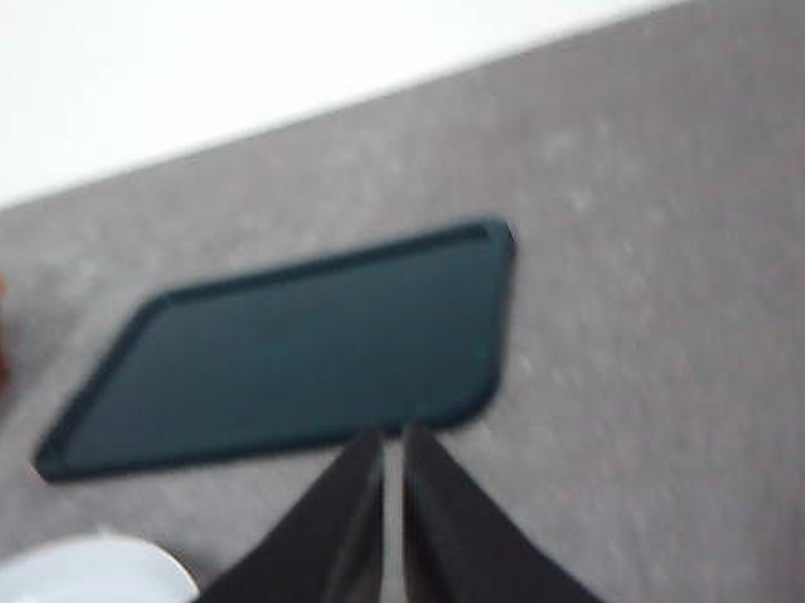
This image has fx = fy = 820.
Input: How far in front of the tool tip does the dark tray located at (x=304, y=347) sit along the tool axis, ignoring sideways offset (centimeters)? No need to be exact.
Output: That'd be 30 cm.
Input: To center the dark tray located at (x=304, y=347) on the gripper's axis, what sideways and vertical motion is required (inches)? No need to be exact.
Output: The alignment correction needed for the dark tray located at (x=304, y=347) in the end effector's frame is 2 in to the left and 5 in down.
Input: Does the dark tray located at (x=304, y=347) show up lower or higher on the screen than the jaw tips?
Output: In the image, the dark tray located at (x=304, y=347) appears higher than the jaw tips.
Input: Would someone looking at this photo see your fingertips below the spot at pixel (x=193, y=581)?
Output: No.
